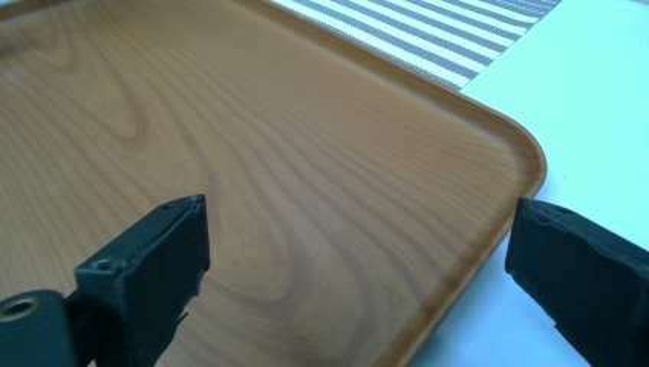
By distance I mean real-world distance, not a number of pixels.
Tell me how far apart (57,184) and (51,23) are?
182mm

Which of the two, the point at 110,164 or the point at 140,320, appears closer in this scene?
the point at 140,320

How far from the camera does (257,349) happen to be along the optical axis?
11.7 centimetres

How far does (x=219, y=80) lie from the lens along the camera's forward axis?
214 mm

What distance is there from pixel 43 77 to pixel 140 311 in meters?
0.24

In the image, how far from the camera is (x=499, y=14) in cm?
27.2

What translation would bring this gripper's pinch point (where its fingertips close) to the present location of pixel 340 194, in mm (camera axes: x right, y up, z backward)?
(-1, 3, -45)

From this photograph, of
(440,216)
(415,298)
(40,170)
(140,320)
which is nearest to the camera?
(140,320)

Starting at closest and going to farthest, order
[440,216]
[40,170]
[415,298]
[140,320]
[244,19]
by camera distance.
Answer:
[140,320]
[415,298]
[440,216]
[40,170]
[244,19]

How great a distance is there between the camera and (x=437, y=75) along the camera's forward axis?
0.724 ft

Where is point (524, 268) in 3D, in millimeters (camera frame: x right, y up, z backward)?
(52, -22, -85)

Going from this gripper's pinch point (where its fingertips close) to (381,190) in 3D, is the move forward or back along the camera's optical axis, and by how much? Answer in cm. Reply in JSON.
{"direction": "forward", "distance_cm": 4.6}

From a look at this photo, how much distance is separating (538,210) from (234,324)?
4.13 inches

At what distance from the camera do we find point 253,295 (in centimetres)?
12.8

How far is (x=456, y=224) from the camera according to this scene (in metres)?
0.15

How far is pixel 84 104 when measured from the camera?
0.20 meters

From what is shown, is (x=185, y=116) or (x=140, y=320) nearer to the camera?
(x=140, y=320)

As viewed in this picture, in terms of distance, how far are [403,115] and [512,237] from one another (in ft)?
0.38

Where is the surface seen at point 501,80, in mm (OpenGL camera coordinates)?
(117, 68, -217)

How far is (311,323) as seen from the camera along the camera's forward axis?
0.12m

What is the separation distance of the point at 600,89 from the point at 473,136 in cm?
10.6

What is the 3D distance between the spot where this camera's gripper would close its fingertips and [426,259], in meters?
0.05

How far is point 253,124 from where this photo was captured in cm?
18.8

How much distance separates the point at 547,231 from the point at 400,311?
0.06 meters

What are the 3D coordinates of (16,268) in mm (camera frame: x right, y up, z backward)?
(-128, -35, -137)

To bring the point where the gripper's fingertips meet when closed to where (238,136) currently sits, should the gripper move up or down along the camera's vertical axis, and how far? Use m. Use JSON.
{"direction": "up", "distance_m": 0.034}
